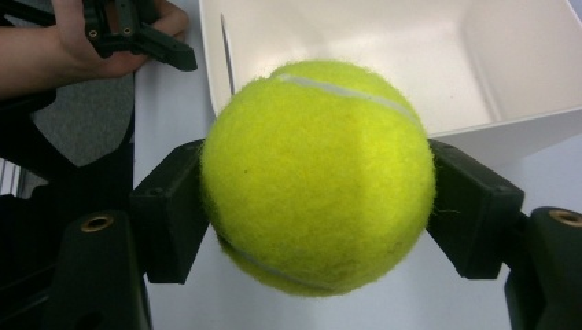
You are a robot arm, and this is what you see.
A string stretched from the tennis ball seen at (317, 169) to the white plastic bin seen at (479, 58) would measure 12.2 inches.
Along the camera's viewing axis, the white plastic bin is 11.6 inches out.
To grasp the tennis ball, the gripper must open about 2.4 inches.
